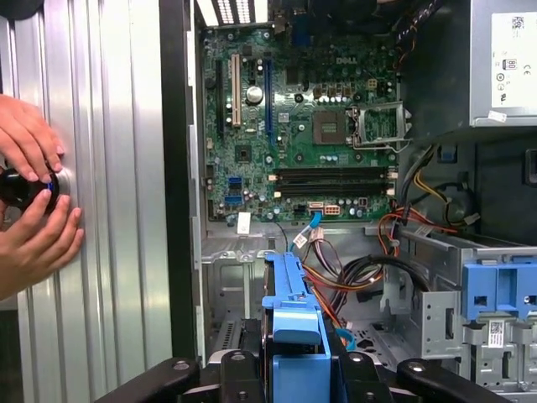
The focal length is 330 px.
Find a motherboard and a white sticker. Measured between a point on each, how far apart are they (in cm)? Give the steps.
Motherboard: pixel (304, 117), depth ≈ 41.9 cm
White sticker: pixel (497, 327), depth ≈ 28.6 cm
Difference in the image plane ≈ 26.6 cm
Depth difference = 41.9 - 28.6 = 13.3 cm
Straight-line distance = sqrt(difference in the image plane^2 + depth difference^2) = sqrt(26.6^2 + 13.3^2) = 29.7 cm
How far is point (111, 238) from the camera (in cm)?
44.8
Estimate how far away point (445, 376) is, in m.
0.099
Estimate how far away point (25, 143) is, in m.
0.388
